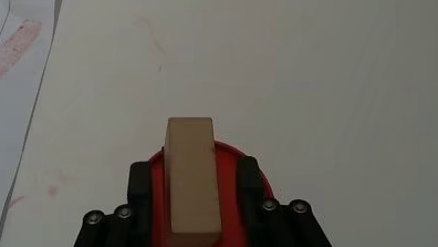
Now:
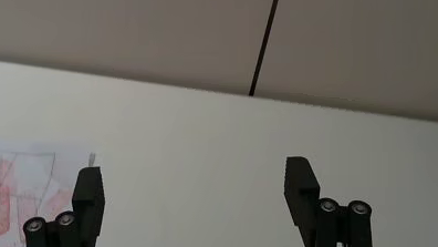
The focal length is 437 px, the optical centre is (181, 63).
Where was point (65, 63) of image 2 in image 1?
out of view
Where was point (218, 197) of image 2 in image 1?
[228, 27]
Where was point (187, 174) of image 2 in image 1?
[187, 0]
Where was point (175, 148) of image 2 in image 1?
out of view
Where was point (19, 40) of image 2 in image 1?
out of view
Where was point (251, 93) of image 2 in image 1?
out of view
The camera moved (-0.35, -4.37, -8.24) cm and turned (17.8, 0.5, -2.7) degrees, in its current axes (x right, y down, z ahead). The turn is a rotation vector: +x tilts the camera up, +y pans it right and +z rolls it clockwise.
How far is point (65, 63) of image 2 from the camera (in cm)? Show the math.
In image 1: out of view, so can't triangulate
Depth by eye ~ 44.6 cm
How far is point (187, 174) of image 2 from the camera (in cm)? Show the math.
In image 1: (187, 0)
Lens distortion: small
With the camera's turn undone = (187, 0) rotated by (-17.8, -0.5, 2.7) degrees = (183, 137)
Disparity in y = 137 - 174 = -37 px
Pixels from centre = 137 - 63 = 74 px
Depth = (focal length * move down - pixels from centre * move ahead) / disparity = (437 * (-4.37) - 74 * (-8.24)) / (-37) = (-1909.69 - (-609.76)) / (-37) = -1299.93 / (-37) = 35.1 cm
